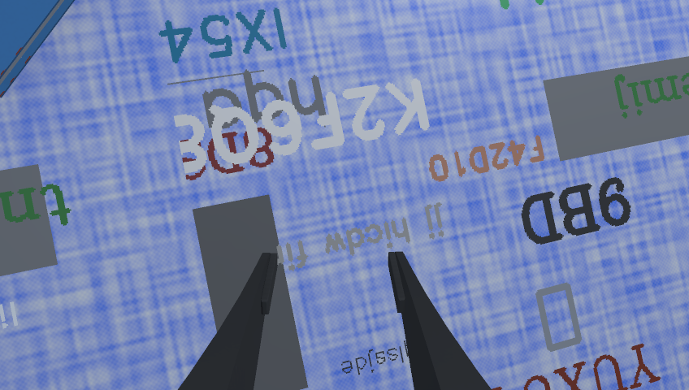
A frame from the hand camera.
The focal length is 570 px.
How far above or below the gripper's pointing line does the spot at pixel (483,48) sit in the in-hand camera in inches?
2.0 inches up.

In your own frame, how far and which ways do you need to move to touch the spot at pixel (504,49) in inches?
2.4 inches to the right; 2.0 inches up; 2.4 inches forward.

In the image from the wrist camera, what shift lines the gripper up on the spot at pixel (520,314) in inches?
2.6 inches to the right; 1.4 inches down.

